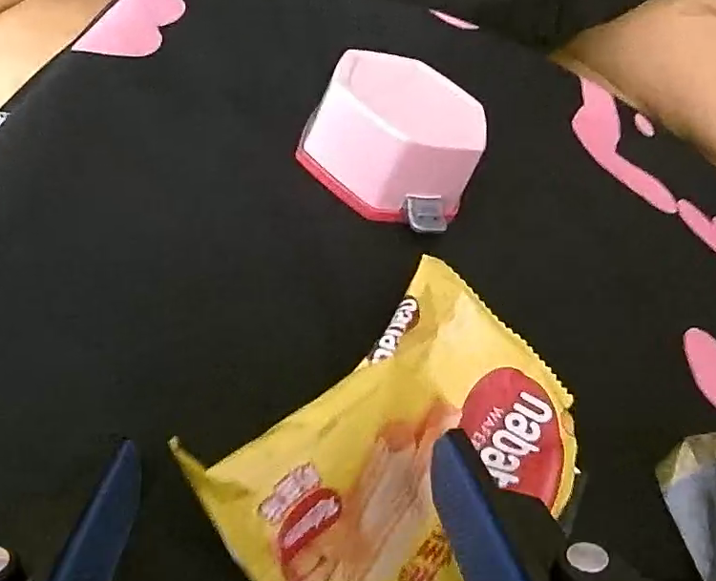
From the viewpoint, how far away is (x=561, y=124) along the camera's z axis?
317 mm

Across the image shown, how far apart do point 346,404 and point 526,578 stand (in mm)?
61

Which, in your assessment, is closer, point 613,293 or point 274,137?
point 274,137

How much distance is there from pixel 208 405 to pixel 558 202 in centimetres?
19.0

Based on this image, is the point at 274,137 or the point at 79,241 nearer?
the point at 79,241

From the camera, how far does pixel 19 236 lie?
0.143 m

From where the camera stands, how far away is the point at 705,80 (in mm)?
397

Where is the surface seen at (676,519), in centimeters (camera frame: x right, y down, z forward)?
(10.9, 7.4, 16.5)

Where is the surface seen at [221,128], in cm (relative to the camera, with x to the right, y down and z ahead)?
(-4.9, -6.0, 20.4)

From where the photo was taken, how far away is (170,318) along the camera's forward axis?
0.480 feet

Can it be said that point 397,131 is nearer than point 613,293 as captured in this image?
Yes

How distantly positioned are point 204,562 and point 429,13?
1.049 ft

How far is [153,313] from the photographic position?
145 mm

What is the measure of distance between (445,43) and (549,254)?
0.154 metres

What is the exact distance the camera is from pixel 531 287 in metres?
0.211

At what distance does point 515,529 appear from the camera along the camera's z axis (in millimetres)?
86

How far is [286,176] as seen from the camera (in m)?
0.200
